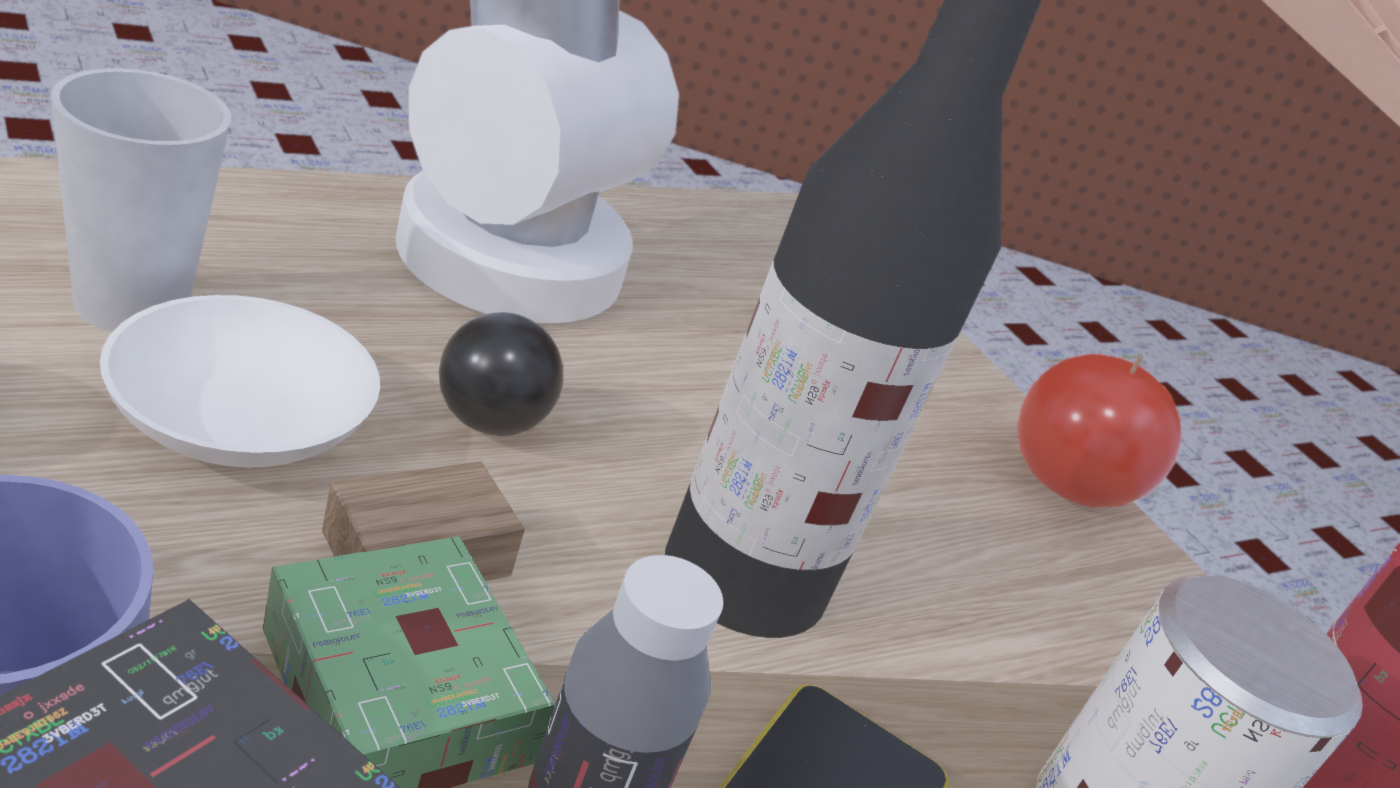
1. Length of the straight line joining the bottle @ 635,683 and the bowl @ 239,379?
Approx. 284 millimetres
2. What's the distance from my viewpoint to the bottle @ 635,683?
Approx. 369 millimetres
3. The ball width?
Approx. 55 millimetres
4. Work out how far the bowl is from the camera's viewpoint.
Approx. 564 millimetres
